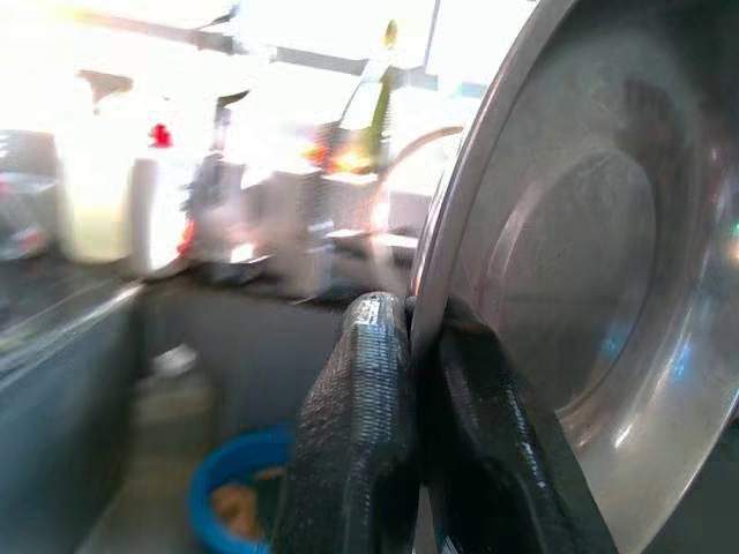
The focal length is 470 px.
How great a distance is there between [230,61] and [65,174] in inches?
8.61

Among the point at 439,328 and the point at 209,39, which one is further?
the point at 209,39

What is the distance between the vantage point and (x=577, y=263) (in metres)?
0.14

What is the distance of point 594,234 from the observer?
140mm

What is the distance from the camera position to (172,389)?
48.1 cm

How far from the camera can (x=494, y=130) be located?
0.07m

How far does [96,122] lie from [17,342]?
258mm

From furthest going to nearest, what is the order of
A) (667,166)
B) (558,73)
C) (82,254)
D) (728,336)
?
1. (82,254)
2. (728,336)
3. (667,166)
4. (558,73)

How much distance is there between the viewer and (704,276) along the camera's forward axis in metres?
0.17

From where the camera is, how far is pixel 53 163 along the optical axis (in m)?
0.51

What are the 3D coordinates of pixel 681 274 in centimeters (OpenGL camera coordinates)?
(11.8, 0.0, -17.3)

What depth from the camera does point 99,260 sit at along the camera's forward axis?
0.51 m

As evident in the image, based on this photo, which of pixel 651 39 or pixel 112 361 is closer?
pixel 651 39

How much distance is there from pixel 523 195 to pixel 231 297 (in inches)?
17.69

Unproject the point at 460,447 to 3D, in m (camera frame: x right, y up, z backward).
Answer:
(0.012, -0.023, -0.062)

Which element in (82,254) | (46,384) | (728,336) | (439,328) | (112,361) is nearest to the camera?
(439,328)

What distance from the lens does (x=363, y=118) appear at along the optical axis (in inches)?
20.81

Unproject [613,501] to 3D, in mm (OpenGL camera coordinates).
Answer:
(88, -83, -167)

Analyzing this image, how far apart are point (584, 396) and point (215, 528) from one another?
0.41 metres

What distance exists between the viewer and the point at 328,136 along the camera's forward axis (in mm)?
553

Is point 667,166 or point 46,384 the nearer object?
point 667,166

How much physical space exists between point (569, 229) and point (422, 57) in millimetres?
478

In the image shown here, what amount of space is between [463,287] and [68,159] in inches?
20.88
